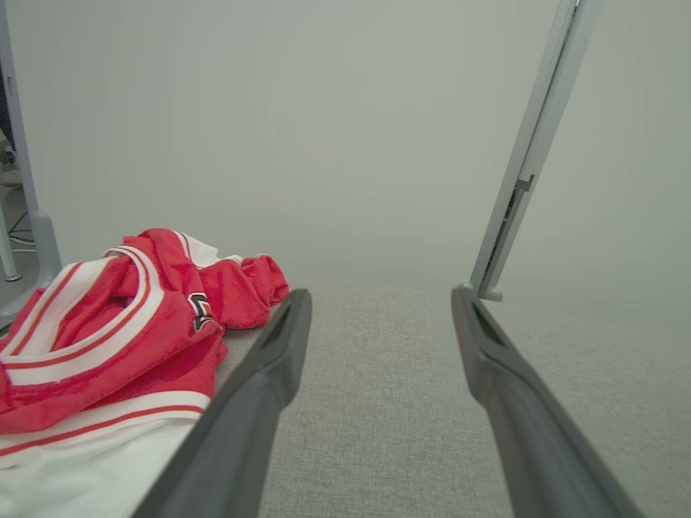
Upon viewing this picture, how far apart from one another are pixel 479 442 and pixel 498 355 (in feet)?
0.672

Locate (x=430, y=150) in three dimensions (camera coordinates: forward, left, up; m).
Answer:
(0.719, -0.174, 0.223)

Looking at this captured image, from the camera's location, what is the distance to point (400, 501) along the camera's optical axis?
0.637 ft

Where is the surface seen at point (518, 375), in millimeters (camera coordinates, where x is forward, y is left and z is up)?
(67, -35, -24)

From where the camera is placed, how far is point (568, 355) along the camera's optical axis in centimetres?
34.5

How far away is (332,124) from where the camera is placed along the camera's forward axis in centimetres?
72.4

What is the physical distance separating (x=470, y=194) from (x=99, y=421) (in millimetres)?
712

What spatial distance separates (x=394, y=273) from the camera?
2.708ft

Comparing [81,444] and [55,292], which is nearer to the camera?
[81,444]

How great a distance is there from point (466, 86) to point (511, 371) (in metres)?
0.724

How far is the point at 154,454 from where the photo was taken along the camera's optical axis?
0.686 ft

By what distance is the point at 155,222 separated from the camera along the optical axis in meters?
0.840

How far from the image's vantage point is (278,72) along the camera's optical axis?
701 millimetres

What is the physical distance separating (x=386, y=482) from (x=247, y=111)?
0.716 m

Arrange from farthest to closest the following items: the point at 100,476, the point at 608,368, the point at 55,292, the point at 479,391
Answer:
the point at 608,368
the point at 55,292
the point at 100,476
the point at 479,391

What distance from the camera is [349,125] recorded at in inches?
28.36

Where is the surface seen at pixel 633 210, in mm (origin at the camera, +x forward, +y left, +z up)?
(701, -631, 110)

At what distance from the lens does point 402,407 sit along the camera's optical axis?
26.0 cm

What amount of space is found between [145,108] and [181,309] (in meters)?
0.663

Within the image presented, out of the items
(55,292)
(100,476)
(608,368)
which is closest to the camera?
(100,476)

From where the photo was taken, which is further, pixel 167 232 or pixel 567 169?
pixel 567 169

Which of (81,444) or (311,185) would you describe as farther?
(311,185)

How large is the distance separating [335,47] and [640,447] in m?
0.736
